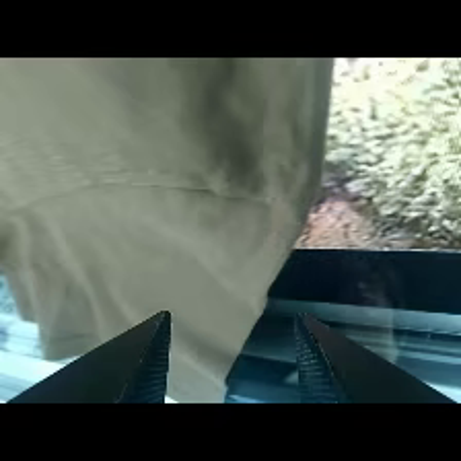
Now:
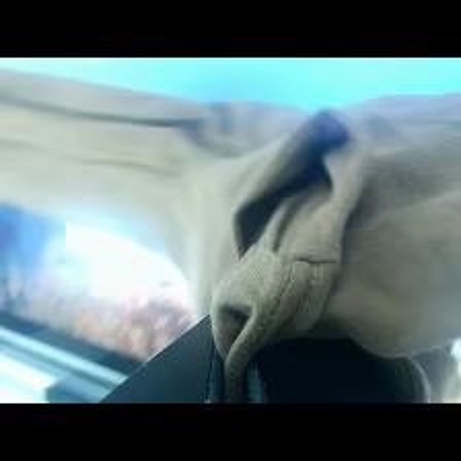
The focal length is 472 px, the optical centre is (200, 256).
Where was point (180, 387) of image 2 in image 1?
on the gripper
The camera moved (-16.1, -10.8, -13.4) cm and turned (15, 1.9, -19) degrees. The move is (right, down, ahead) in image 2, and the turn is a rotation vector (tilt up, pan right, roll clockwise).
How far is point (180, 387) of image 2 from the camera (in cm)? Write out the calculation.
In image 1: it moves with the camera, so can't triangulate
Depth by eye ≈ 10.6 cm
